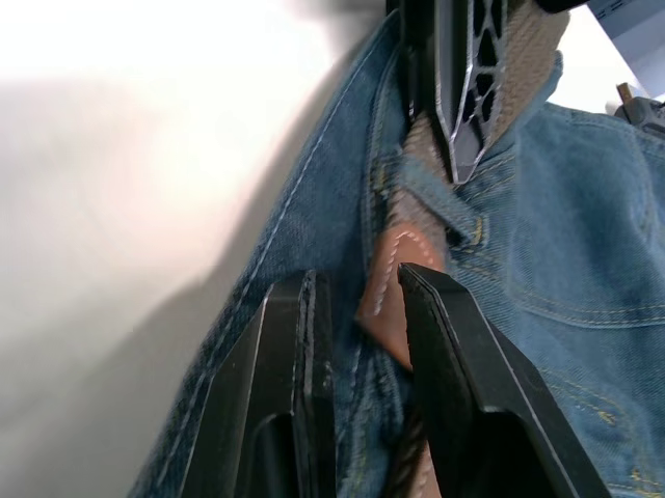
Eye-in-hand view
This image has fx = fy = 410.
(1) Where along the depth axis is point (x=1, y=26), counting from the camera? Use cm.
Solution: 9.5 cm.
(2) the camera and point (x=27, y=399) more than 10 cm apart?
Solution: No.
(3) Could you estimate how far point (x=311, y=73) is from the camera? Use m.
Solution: 0.146 m.
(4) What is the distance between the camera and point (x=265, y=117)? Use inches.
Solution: 5.1 in.
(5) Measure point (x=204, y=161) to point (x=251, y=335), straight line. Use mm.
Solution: 61 mm.
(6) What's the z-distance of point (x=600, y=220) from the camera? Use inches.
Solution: 8.0 in.
